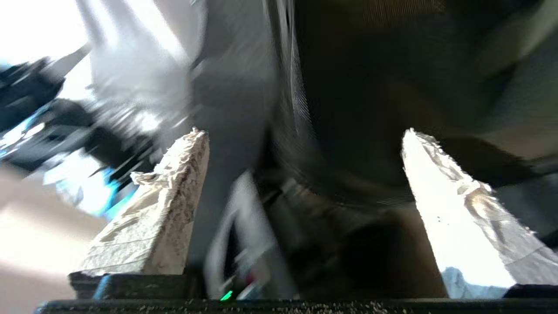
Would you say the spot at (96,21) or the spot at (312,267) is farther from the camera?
The spot at (96,21).

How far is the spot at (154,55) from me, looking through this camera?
0.597 m.

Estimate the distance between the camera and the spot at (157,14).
0.547 m.

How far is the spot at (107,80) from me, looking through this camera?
0.596 m.

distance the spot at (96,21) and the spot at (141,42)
0.081 m.

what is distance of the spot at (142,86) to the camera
0.627 m.

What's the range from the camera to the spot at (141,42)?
0.575 m.

